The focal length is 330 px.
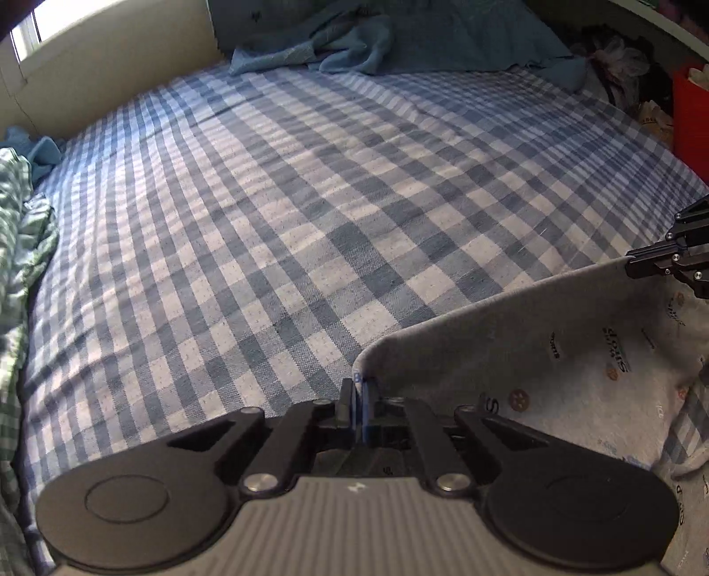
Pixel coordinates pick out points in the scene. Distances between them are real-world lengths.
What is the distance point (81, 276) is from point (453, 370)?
0.372 meters

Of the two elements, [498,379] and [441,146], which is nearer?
[498,379]

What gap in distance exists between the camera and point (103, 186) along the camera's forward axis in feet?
1.147

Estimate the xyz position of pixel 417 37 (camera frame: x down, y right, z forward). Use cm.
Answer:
(-64.2, 14.3, 57.9)

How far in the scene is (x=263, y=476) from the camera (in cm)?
6.1

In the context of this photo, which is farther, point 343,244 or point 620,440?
point 343,244

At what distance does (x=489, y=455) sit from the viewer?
0.068 metres

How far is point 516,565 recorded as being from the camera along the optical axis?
0.035 meters

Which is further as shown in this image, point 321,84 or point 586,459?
point 321,84

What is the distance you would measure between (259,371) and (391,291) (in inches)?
4.54

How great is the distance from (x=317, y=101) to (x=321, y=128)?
0.099 m

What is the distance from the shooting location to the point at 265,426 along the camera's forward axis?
9.1 centimetres

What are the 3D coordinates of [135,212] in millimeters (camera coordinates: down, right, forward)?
(-113, -263, 314)

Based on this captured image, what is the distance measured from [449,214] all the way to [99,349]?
0.351 meters

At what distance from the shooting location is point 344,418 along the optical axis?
0.351ft

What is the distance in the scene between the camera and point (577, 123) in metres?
0.459

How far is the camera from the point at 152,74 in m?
0.526

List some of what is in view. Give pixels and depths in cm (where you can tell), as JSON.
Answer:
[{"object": "blue checked bed sheet", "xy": [309, 199], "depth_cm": 31.2}, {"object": "red box", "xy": [691, 115]}]
